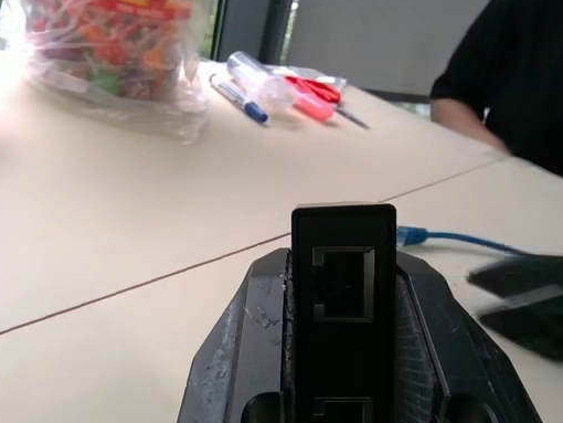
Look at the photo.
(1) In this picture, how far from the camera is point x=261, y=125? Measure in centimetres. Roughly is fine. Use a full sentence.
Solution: Measured from the camera, point x=261, y=125 is 46 cm away.
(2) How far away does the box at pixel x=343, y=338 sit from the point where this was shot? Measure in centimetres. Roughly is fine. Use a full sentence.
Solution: From where the picture was taken, the box at pixel x=343, y=338 is about 8 cm away.
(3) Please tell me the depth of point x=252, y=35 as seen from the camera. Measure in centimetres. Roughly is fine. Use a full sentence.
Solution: From where the picture was taken, point x=252, y=35 is about 96 cm away.
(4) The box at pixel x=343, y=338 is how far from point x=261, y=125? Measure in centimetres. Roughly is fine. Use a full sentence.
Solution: The box at pixel x=343, y=338 lies at a distance from point x=261, y=125 of about 40 cm.
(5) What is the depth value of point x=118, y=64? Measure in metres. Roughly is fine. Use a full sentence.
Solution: The camera is separated from point x=118, y=64 by 0.37 m.
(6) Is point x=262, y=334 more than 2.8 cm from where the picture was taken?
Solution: yes
